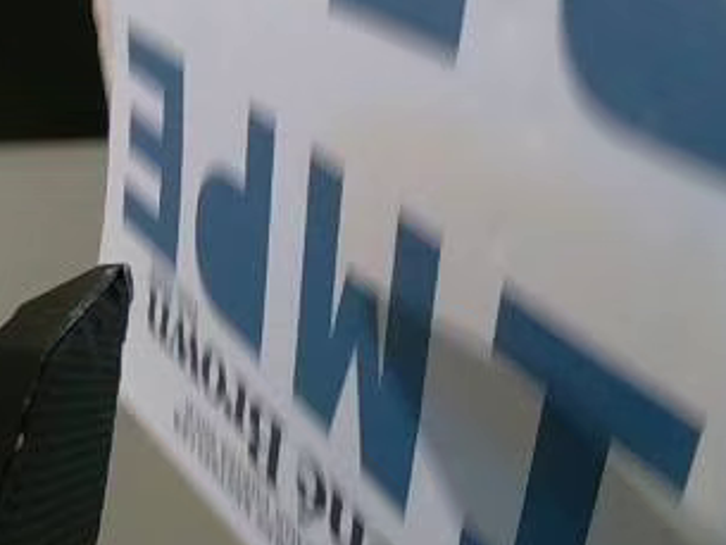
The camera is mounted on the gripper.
Of pixel (296, 415) and pixel (629, 210), nearest the camera position is pixel (629, 210).
Of pixel (493, 96) and pixel (151, 82), the shallower in depth is pixel (493, 96).
The real-world distance between pixel (151, 82) and pixel (541, 113) is approximately 7.7 centimetres.
Given pixel (541, 113) and pixel (310, 498), the farther one from the lens is pixel (310, 498).
The camera sees pixel (303, 396) at a depth of 12.3 centimetres.
Measured point to point, pixel (310, 498) and pixel (493, 96) are 6.5 centimetres apart.
The distance of pixel (629, 210) from pixel (303, 396) is about 6.0 centimetres.
